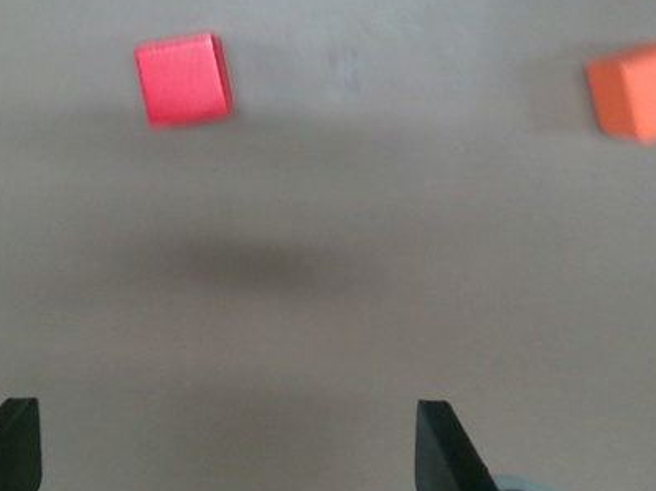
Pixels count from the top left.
Is it untrue that the red block at (183, 76) is not right of the orange-red cube at (651, 88)?
=> No.
To start with the rightmost of the two items in the image, which should the arm pick up, the red block at (183, 76) or the orange-red cube at (651, 88)?
=> The orange-red cube.
